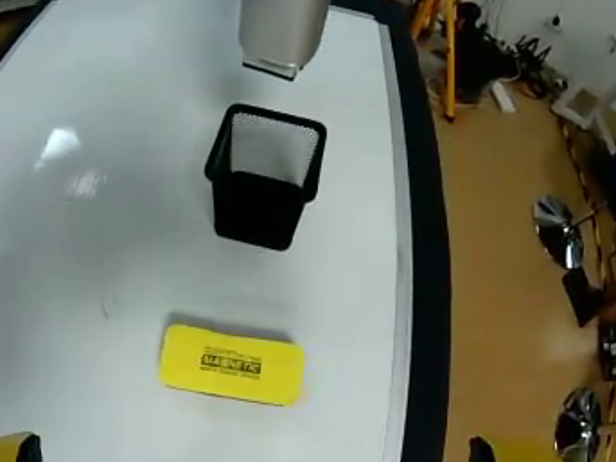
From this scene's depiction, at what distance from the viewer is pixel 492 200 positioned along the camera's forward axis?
1531mm

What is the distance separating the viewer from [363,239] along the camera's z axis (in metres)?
0.369

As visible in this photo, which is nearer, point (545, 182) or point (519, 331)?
point (519, 331)

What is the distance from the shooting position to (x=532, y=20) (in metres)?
1.984

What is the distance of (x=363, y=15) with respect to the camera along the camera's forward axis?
22.30 inches

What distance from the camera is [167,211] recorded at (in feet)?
1.120

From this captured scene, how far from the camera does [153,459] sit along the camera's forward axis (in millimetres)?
244

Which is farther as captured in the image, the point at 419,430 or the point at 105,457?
the point at 419,430

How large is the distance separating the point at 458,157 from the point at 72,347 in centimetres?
165.6

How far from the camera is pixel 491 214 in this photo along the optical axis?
149.2 cm

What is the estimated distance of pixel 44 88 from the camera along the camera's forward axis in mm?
386

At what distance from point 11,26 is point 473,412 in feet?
9.778

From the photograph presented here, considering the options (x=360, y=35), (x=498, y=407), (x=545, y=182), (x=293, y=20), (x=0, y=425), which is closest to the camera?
(x=293, y=20)

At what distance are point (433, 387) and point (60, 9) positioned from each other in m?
0.772

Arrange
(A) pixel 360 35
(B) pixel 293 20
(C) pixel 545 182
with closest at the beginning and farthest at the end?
(B) pixel 293 20 → (A) pixel 360 35 → (C) pixel 545 182

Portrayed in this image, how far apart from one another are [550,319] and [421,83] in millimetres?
1320

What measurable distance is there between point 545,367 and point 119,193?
1559mm

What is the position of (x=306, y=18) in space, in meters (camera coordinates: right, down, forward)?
(0.003, -0.125, 0.199)

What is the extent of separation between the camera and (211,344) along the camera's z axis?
0.271 metres

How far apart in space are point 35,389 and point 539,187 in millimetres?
2030

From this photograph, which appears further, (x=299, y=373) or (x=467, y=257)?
(x=467, y=257)

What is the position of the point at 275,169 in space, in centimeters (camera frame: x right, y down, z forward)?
(-2.9, -5.6, 34.2)

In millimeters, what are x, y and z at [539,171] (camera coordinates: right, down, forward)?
(1222, -343, 1711)
